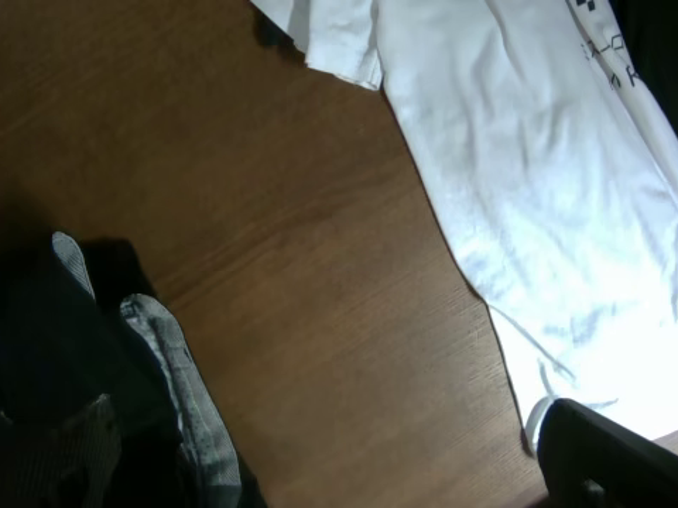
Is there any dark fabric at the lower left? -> Yes, there is
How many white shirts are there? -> Just one
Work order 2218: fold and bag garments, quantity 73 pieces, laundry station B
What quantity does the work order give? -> The work order gives a quantity of 73 pieces.
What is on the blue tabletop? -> The surface isn't blue but brown, and there are clothes on it.
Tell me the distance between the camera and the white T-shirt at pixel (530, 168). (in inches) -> 14.3 inches
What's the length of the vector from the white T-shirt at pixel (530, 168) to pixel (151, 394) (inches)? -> 13.2 inches
